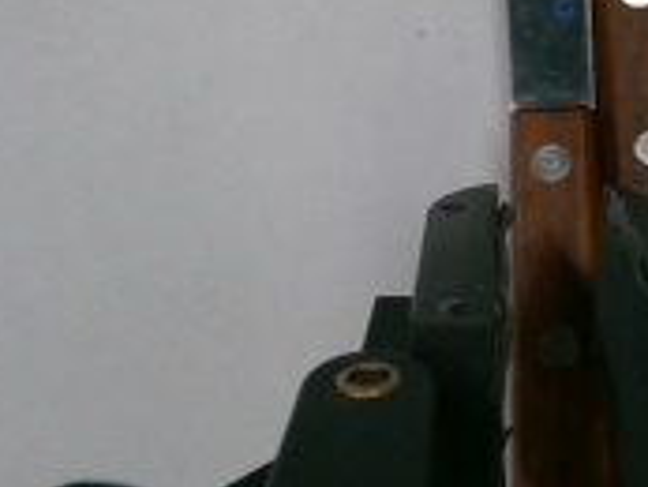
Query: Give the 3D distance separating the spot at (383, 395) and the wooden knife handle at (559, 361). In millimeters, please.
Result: 35 mm
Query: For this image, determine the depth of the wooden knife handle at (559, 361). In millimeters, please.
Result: 94 mm
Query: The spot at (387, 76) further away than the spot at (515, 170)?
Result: yes
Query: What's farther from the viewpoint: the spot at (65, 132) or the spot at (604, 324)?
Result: the spot at (65, 132)
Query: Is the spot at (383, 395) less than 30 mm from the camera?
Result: no
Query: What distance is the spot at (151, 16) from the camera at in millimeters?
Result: 145 mm
